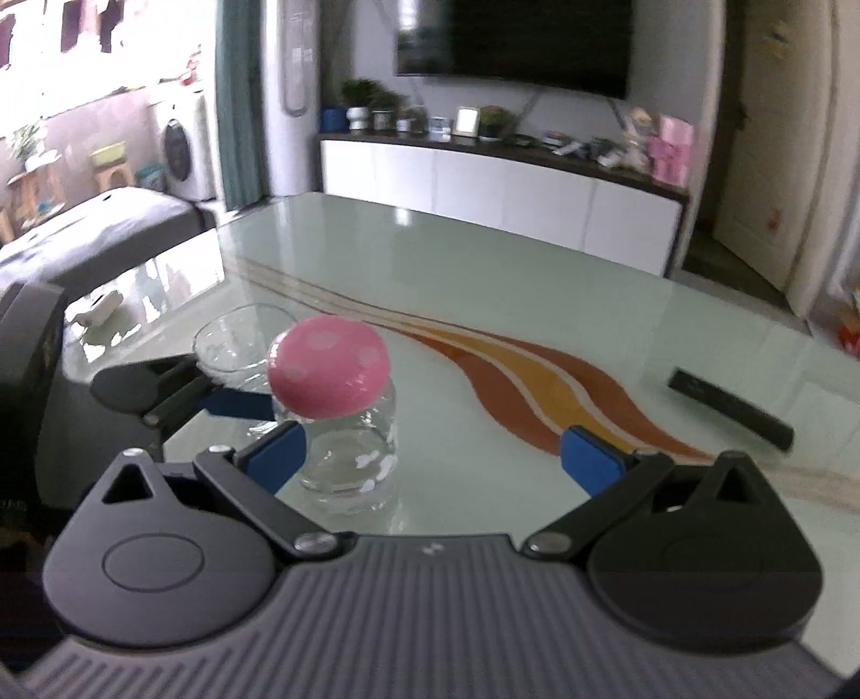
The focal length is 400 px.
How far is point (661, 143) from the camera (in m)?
1.731
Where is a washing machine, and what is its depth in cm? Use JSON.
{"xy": [180, 112], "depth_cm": 253.7}
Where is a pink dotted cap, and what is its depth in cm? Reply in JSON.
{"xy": [329, 367], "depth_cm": 16.5}
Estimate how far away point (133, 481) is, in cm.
7.0
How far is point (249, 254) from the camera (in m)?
0.635
